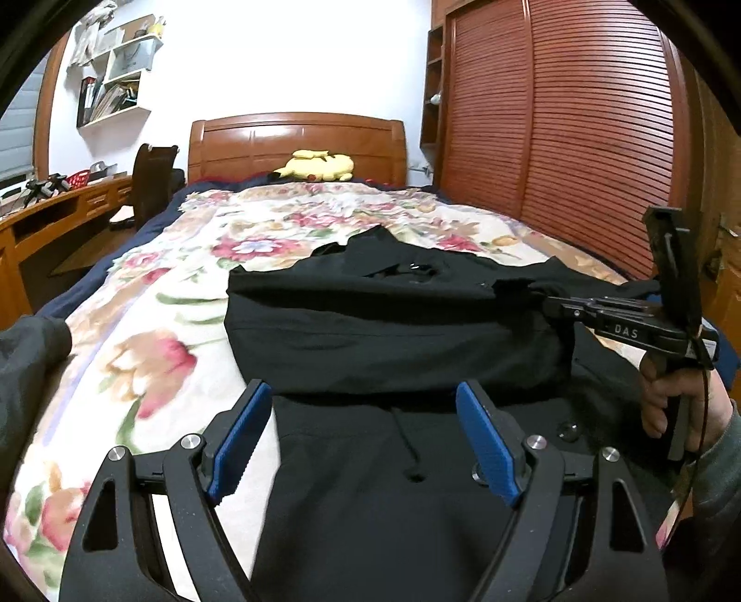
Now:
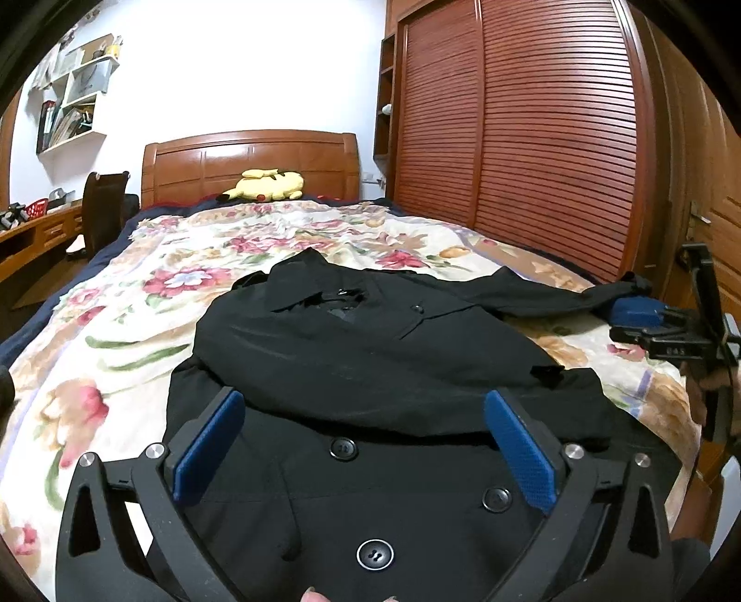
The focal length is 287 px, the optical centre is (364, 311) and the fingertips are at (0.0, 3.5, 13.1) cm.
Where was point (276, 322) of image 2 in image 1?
[358, 287]
